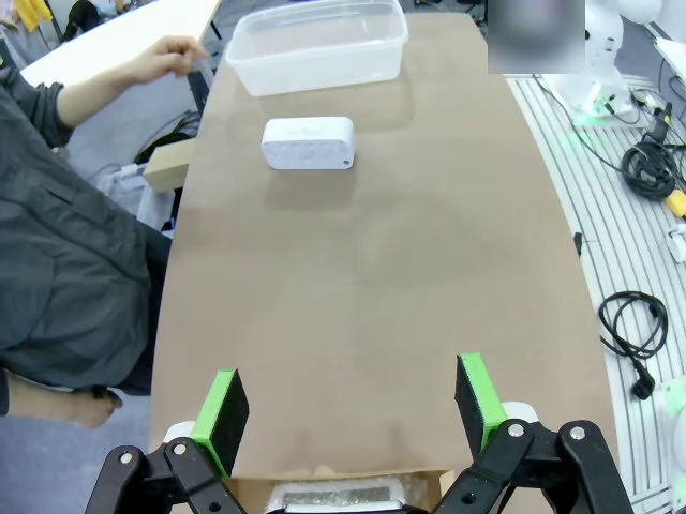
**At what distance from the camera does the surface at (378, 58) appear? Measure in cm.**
around 61.3 centimetres

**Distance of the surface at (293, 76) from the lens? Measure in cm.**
around 64.4 centimetres

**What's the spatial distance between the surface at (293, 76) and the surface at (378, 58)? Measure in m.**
around 0.157 metres

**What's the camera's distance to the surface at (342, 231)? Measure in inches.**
around 21.2 inches

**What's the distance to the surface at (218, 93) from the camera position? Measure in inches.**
around 28.6 inches

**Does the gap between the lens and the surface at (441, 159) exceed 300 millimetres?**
yep

